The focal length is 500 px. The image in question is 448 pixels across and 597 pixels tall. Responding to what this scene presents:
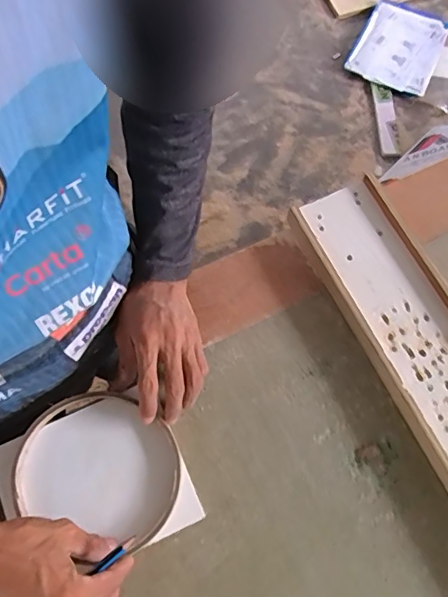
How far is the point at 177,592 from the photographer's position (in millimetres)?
473

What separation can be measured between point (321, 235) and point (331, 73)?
1.265m

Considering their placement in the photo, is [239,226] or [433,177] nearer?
[433,177]

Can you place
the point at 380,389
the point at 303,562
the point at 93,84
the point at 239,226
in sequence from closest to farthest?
the point at 93,84 → the point at 303,562 → the point at 380,389 → the point at 239,226

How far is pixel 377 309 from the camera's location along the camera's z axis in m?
0.550

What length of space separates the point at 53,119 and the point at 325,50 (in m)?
1.575

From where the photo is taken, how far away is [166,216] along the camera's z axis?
1.614 feet

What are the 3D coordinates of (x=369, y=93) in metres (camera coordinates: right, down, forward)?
(0.469, -0.661, 1.599)

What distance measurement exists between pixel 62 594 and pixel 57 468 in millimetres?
140

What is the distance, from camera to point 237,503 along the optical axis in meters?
0.502

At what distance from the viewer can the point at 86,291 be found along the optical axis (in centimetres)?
43.4

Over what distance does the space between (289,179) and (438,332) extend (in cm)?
105.6

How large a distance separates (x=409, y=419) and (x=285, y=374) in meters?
0.136

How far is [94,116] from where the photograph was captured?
355 millimetres

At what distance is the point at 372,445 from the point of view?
51.8 centimetres

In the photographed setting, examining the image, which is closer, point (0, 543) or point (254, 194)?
point (0, 543)

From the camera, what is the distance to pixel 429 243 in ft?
1.993

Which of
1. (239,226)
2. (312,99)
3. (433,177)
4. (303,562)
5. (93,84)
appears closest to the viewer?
(93,84)

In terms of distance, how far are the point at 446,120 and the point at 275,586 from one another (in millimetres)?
1494

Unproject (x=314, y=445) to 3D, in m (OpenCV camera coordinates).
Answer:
(0.095, 0.154, 0.520)

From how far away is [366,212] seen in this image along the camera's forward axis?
59.1 centimetres

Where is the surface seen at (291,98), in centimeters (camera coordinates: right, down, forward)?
(22.0, -65.2, 162.2)
